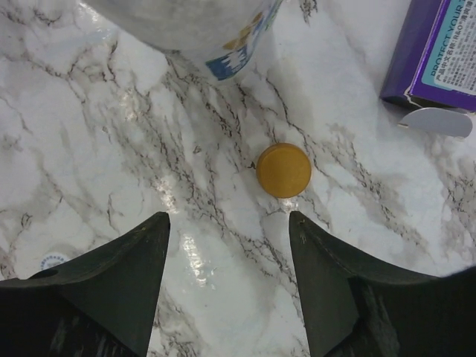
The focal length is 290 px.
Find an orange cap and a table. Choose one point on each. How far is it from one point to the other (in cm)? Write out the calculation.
Orange cap: at (282, 171), depth: about 21.1 cm
Table: at (97, 148), depth: about 21.9 cm
Gap in the image plane: about 14.0 cm
Depth gap = 21.9 - 21.1 = 0.8 cm
Straight-line distance = sqrt(gap in the image plane^2 + depth gap^2) = sqrt(14.0^2 + 0.8^2) = 14.0 cm
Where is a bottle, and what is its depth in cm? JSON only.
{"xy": [193, 25], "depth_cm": 6.6}
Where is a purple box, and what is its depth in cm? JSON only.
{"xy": [439, 56], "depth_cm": 16.6}
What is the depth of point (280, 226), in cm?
23.2
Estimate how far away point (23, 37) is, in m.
0.20
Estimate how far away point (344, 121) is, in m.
0.21
